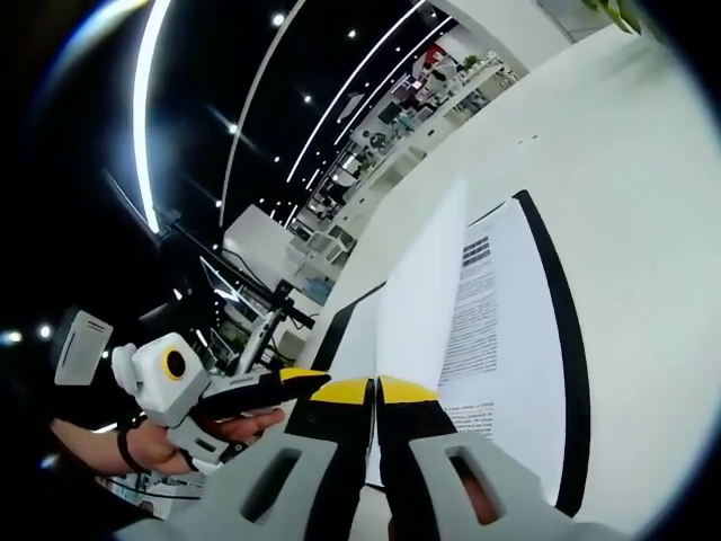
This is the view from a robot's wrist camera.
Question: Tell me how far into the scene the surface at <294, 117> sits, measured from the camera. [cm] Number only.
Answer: 378.2

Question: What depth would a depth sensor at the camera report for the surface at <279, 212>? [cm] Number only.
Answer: 547.2

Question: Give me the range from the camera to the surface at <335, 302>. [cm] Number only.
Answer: 66.1

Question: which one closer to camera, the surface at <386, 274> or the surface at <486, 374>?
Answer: surface at <486, 374>

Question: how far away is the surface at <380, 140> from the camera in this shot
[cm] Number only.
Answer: 512.5

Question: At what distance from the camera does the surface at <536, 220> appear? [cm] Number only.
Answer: 19.4

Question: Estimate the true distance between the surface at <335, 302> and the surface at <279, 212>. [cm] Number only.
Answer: 551.0

